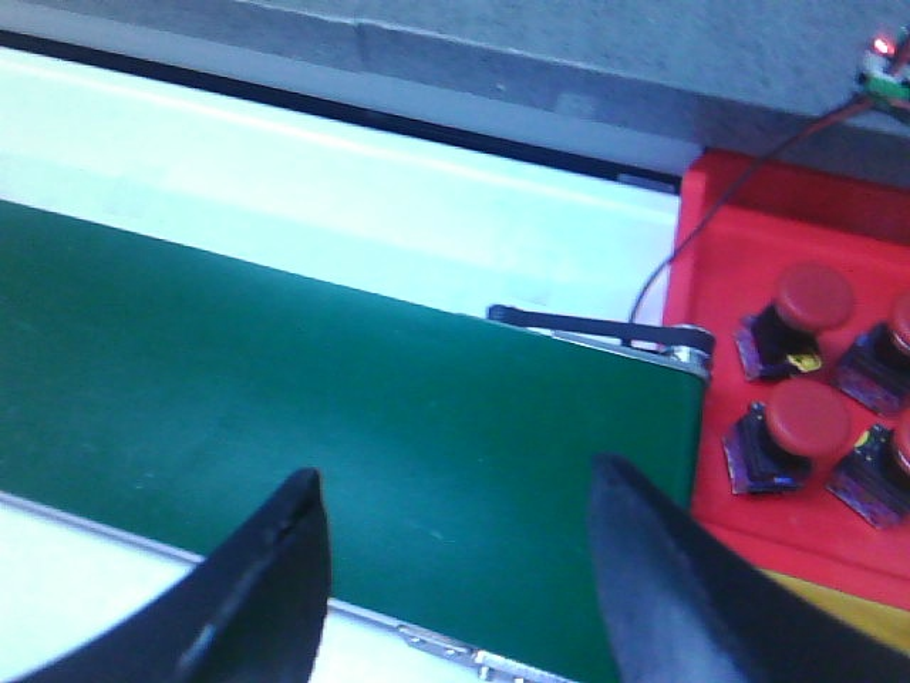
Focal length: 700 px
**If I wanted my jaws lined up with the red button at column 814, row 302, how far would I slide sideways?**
0.176 meters right

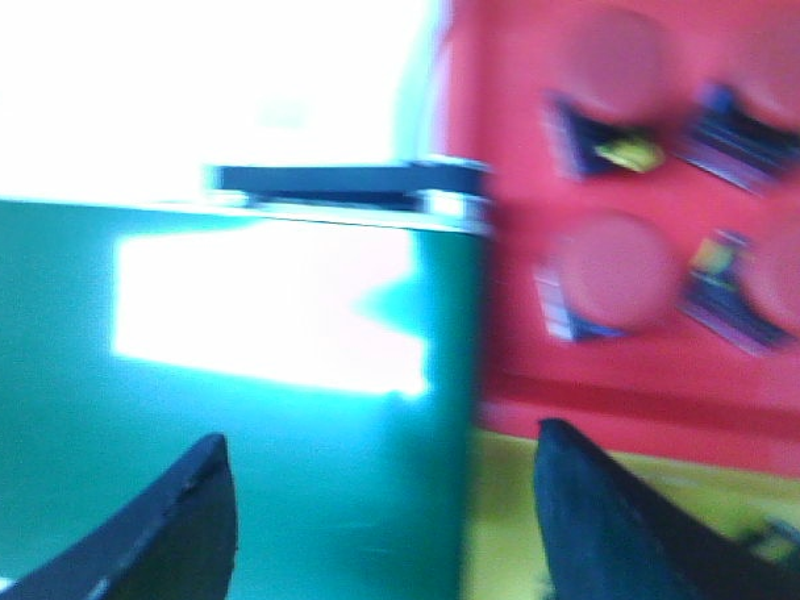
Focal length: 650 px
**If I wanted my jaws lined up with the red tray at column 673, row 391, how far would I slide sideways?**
0.122 meters right

